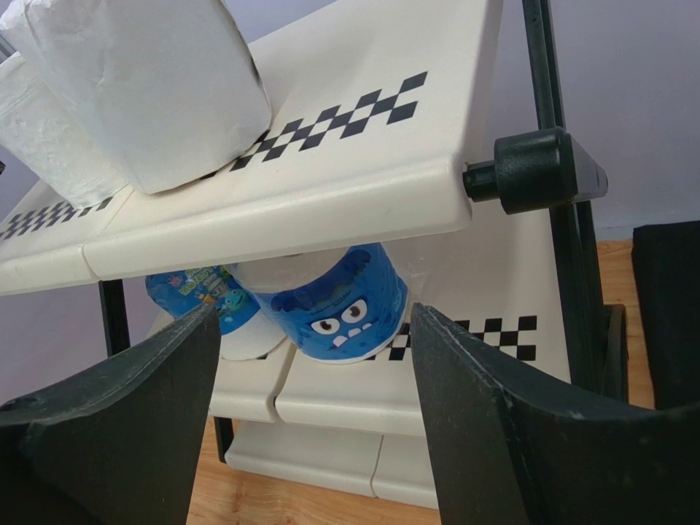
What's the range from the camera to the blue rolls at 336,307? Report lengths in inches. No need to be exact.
13 inches.

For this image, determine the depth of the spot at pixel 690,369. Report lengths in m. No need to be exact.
0.48 meters.

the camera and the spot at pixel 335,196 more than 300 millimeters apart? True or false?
False.

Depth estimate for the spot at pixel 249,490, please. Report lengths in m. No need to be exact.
0.63 meters.

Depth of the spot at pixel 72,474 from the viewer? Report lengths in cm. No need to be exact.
6 centimeters.

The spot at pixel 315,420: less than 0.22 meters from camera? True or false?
False.

